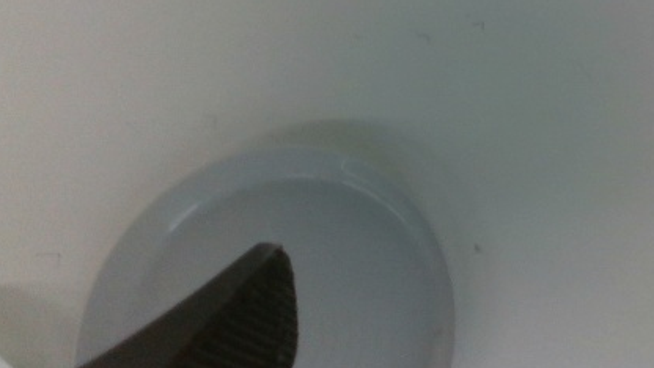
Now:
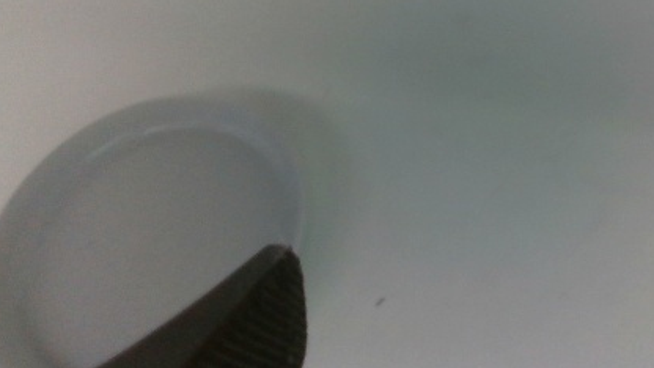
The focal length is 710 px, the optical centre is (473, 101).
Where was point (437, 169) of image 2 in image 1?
hidden
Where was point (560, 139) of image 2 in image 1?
[371, 252]
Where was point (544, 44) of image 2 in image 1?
[335, 123]
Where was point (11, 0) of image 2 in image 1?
out of view
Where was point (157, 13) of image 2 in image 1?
out of view
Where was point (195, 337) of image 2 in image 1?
on the gripper
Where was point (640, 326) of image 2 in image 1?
out of view
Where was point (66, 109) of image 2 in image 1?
out of view
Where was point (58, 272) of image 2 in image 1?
out of view
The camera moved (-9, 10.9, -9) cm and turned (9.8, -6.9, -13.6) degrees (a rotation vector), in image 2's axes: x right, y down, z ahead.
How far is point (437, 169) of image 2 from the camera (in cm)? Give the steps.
Same point in image 1: hidden, so can't triangulate
Estimated depth: about 45.0 cm
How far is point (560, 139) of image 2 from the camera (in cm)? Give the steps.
Same point in image 1: (371, 252)
Lens distortion: small
Without the rotation = (371, 252) rotated by (-9.8, 6.9, 13.6) degrees = (405, 361)
Parallax in y = 361 - 139 = 222 px
Pixels from centre = 361 - 101 = 260 px
Depth = (focal length * move down - pixels from centre * move ahead) / parallax = (710 * 10.9 - 260 * (-9)) / 222 = (7739 - (-2340)) / 222 = 10079 / 222 = 45.4 cm
